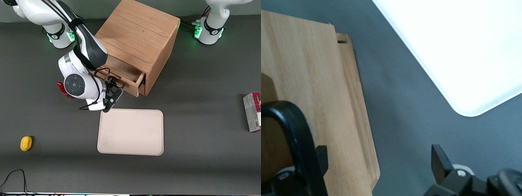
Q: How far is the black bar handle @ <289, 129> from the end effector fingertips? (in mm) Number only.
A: 79
